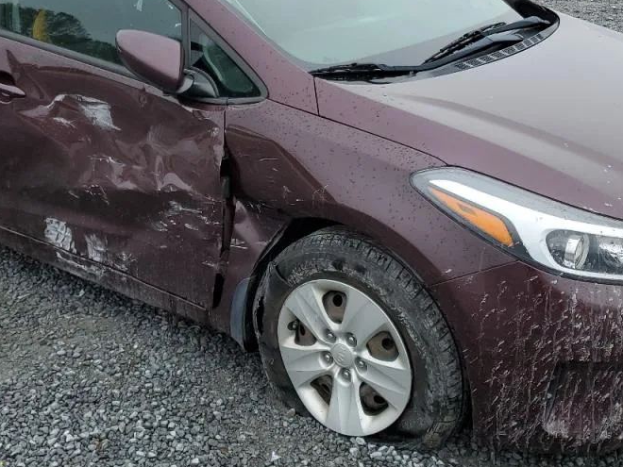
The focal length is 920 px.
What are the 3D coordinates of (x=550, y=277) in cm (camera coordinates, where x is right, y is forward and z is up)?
(61, 242, -11)

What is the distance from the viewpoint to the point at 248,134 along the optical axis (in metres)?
2.83

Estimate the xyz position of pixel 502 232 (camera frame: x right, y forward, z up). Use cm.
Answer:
(50, 245, 0)

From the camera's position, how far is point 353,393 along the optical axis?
286cm

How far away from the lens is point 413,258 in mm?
2553

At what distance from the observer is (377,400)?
2.85 m

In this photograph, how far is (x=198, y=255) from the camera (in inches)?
120

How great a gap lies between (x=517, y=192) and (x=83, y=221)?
1.64 meters

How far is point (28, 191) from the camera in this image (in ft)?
11.5

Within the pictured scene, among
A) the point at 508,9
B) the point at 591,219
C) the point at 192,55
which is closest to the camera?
the point at 591,219

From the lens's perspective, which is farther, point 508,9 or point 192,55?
point 508,9

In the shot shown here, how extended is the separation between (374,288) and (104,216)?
1.14 metres

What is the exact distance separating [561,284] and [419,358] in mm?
460

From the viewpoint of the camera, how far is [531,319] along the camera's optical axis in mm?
2447

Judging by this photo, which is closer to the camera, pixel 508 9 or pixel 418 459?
pixel 418 459

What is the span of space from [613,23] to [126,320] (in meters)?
7.62

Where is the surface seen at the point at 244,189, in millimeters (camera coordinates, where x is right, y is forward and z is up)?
(-212, 2882, 140)

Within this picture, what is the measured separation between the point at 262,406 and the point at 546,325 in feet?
3.47

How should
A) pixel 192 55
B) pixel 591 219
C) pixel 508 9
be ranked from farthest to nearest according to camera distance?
pixel 508 9 > pixel 192 55 > pixel 591 219

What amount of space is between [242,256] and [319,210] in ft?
1.24

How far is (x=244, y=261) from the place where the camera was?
9.73 ft

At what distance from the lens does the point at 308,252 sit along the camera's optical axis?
2.76 m

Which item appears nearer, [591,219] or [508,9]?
[591,219]
